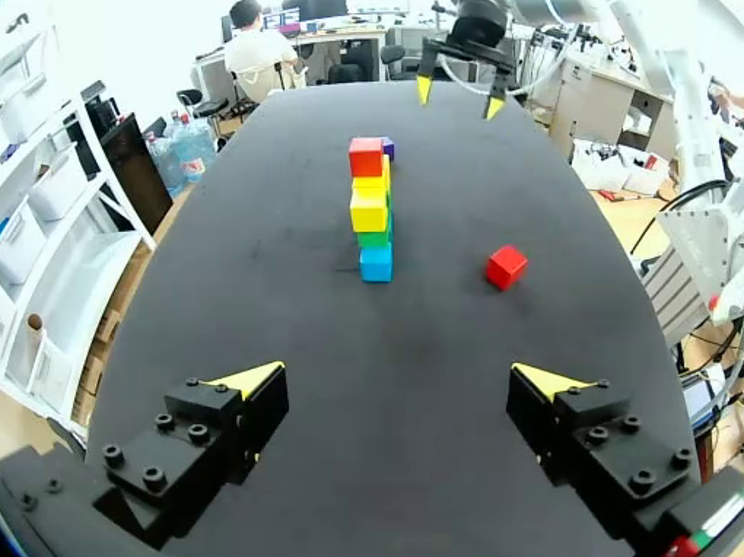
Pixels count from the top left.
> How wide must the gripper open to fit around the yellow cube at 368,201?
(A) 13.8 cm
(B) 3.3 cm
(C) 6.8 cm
(B) 3.3 cm
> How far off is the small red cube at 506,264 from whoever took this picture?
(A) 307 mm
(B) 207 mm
(A) 307 mm
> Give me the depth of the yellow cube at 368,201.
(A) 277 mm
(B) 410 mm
(A) 277 mm
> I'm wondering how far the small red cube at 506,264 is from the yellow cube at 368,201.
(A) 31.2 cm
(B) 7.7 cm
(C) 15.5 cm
(C) 15.5 cm
